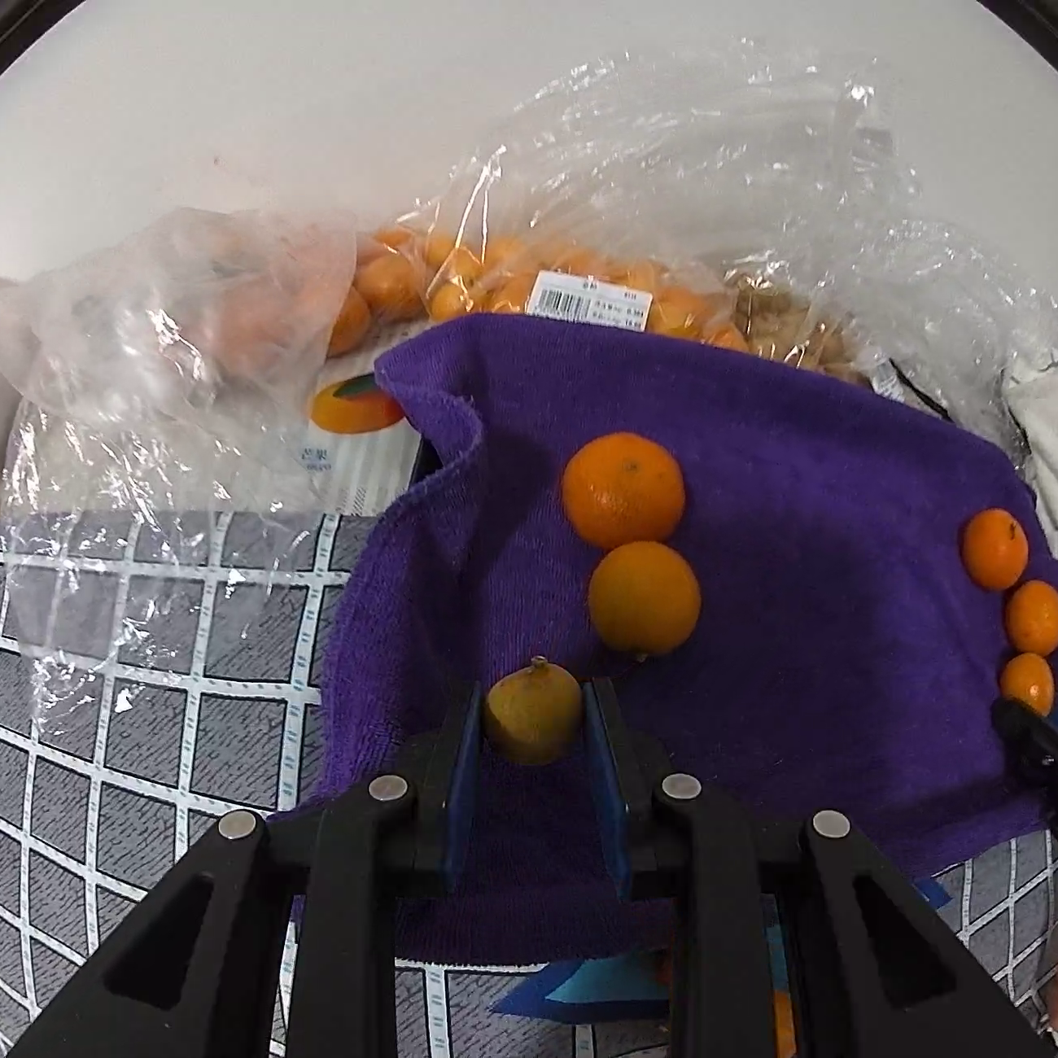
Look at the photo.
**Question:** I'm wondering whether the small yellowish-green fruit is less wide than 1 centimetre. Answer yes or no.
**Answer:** No

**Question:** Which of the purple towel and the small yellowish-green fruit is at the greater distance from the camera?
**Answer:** The purple towel

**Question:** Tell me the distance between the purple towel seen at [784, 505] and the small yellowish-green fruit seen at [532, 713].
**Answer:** 15.0 centimetres

